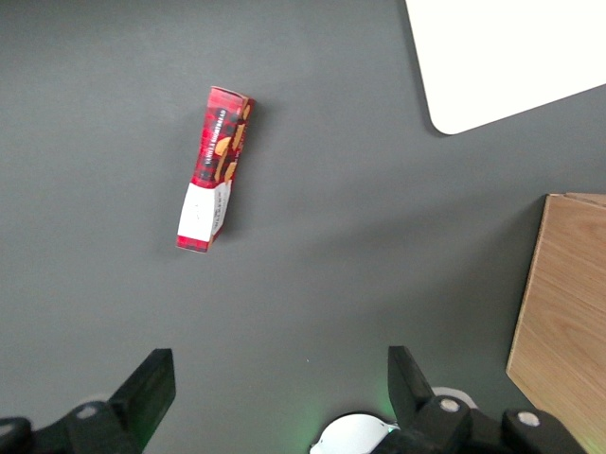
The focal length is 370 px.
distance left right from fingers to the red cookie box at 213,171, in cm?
10.4 cm left
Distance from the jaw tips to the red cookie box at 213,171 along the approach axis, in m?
0.323 m
